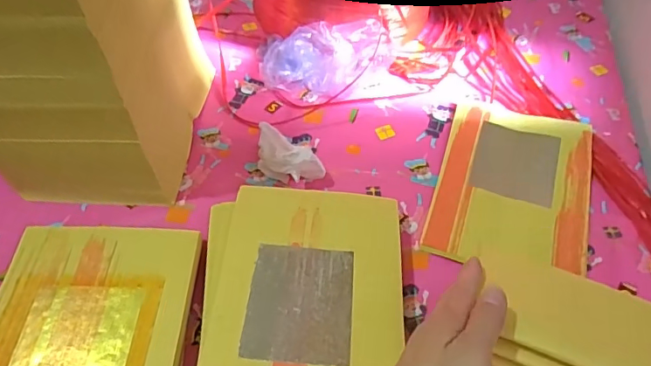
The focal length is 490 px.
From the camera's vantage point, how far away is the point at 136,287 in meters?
0.426

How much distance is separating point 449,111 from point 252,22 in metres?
0.327

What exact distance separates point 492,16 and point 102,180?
59.1cm

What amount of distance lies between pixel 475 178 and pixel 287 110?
23.9 centimetres

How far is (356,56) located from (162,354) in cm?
41.5

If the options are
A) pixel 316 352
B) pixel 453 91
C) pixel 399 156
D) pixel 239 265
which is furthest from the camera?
pixel 453 91

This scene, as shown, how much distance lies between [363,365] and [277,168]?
0.771ft

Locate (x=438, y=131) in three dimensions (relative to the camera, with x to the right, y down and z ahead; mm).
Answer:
(138, -63, 599)

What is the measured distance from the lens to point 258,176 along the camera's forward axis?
1.796 feet

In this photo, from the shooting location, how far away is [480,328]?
306 mm

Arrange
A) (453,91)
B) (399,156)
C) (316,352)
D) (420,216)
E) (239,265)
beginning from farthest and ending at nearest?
(453,91) → (399,156) → (420,216) → (239,265) → (316,352)

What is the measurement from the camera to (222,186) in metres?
0.539

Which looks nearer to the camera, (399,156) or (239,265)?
(239,265)

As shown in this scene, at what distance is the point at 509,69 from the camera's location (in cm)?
66.8

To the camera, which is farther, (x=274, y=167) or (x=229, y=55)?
(x=229, y=55)

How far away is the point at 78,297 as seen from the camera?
16.36 inches

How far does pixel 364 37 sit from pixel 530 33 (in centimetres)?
28.0

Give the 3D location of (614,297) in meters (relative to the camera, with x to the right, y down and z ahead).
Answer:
(0.255, 0.101, 0.433)

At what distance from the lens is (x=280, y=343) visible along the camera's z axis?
392 millimetres

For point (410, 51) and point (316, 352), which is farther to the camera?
point (410, 51)

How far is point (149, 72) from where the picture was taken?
47.5 centimetres

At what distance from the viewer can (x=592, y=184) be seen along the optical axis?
0.543 meters

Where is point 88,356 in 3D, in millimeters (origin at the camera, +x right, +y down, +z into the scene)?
(-187, 137, 386)
